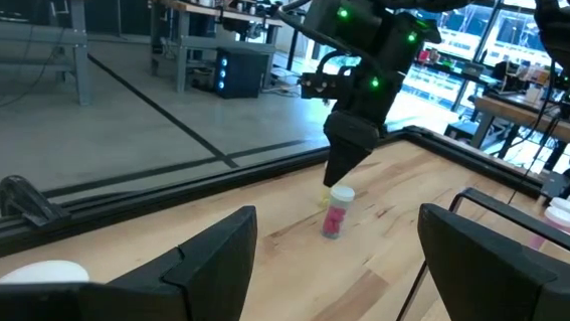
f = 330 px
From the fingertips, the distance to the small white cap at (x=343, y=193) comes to 10.4 inches.
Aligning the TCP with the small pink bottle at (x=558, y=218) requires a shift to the right.
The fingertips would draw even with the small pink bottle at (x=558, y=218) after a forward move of 8.8 inches.
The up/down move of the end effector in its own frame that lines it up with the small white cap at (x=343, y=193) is 4.1 inches down.
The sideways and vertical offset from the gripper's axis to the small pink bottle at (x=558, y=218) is 10.7 inches to the right and 5.0 inches down.
